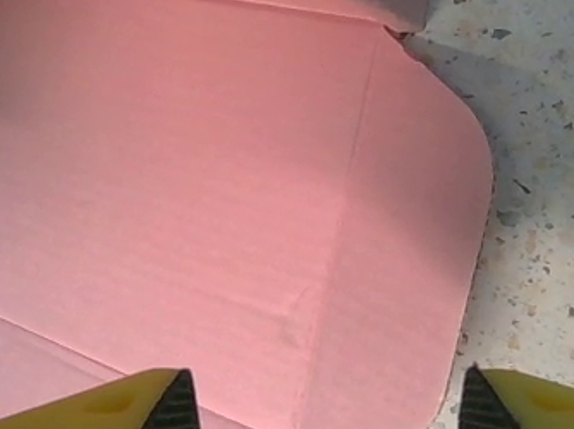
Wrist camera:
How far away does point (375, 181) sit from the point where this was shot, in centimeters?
15.0
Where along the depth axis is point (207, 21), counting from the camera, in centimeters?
16.4
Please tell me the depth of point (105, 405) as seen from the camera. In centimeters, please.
8.1
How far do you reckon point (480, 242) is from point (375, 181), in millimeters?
26
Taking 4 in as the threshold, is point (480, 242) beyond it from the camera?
yep
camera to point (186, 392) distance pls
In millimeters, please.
91
